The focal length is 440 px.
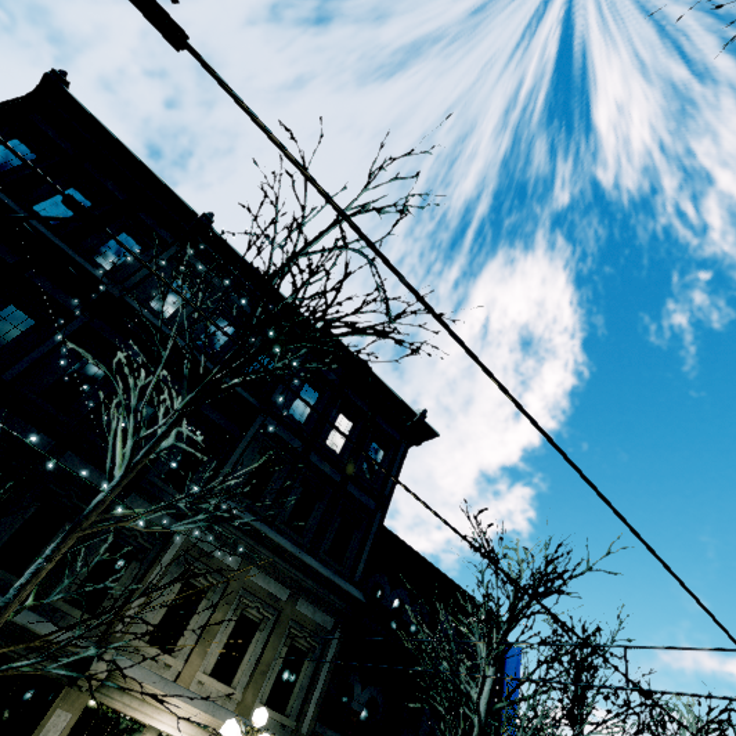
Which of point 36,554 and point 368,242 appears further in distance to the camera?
point 36,554

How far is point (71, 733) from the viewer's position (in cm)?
782

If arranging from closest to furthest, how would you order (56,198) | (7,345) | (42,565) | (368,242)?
(368,242) → (42,565) → (7,345) → (56,198)

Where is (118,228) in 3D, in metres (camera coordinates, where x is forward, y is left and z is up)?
(12.82, 7.06, 3.91)

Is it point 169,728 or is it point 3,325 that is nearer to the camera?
point 169,728

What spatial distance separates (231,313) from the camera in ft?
46.3

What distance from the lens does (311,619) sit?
1142 centimetres

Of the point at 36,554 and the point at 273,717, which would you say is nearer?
the point at 36,554

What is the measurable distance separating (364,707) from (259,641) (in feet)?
13.5

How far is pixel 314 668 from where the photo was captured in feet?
36.4

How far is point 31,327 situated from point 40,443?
9.24 feet

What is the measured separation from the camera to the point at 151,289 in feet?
42.0

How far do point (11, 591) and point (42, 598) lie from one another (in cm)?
365

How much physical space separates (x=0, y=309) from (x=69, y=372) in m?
1.93

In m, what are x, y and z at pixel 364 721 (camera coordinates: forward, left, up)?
(11.85, 0.09, -9.82)

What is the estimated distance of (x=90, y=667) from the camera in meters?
7.96

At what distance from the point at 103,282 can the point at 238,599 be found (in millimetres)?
8659

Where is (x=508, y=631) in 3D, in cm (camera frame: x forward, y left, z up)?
(999, -327, -615)

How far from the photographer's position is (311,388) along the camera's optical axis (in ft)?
48.7

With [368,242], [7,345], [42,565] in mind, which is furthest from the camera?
[7,345]

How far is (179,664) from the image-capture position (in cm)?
924

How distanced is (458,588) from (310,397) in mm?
8644

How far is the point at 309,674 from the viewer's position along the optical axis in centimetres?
1099
